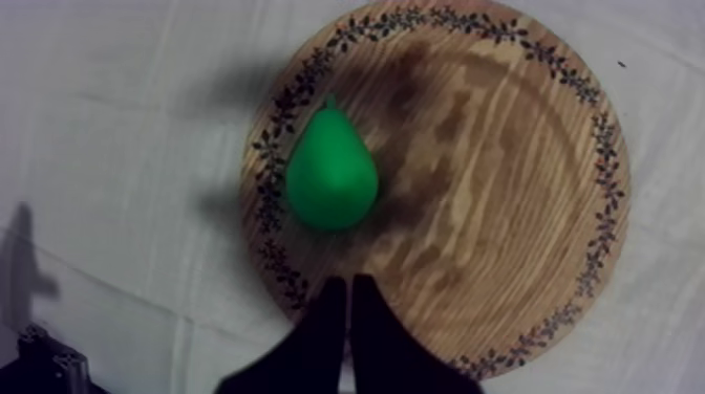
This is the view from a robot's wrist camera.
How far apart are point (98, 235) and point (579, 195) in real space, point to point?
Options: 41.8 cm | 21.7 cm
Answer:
41.8 cm
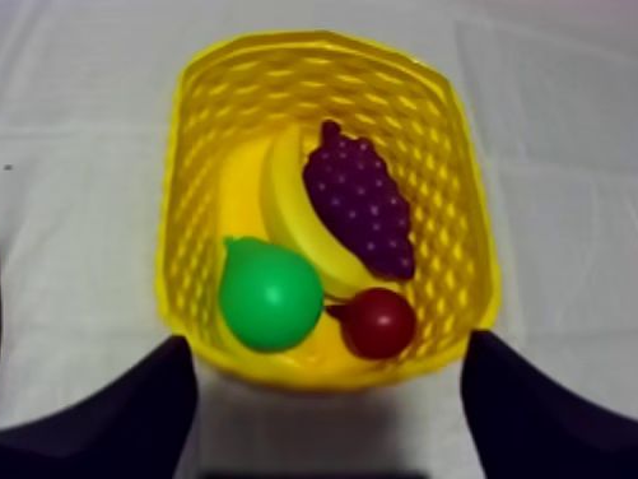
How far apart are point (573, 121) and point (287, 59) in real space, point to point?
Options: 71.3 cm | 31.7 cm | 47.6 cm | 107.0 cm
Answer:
31.7 cm
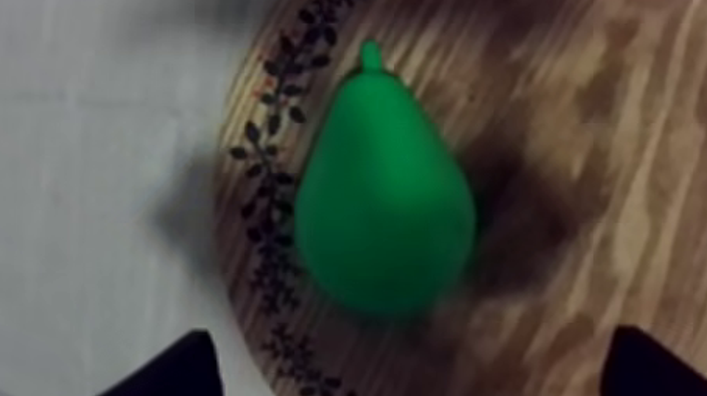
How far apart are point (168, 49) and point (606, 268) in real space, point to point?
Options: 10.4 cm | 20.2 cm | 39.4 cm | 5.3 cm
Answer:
20.2 cm
